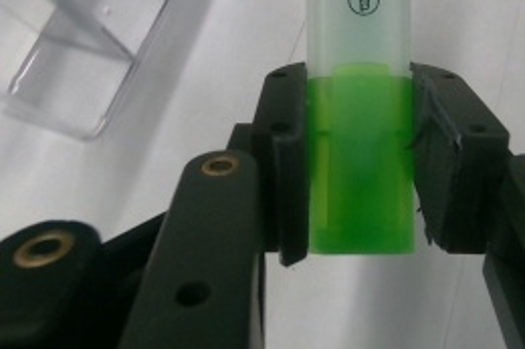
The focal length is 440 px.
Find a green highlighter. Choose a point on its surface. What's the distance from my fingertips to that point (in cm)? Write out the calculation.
Where the fingertips would meet: pixel (348, 124), depth ≈ 10.8 cm
Green highlighter: pixel (360, 83), depth ≈ 9.1 cm
Forward = object depth - fingertip depth = 9.1 - 10.8 = -1.7 cm
Right of the fingertips ≈ 0.2 cm
Down from the fingertips ≈ -0.8 cm
Distance = sqrt(forward^2 + right^2 + down^2) = sqrt((-1.7)^2 + 0.2^2 + (-0.8)^2) = 1.9 cm
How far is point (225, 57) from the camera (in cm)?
20.4
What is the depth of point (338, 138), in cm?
9.1
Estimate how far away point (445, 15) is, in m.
0.20
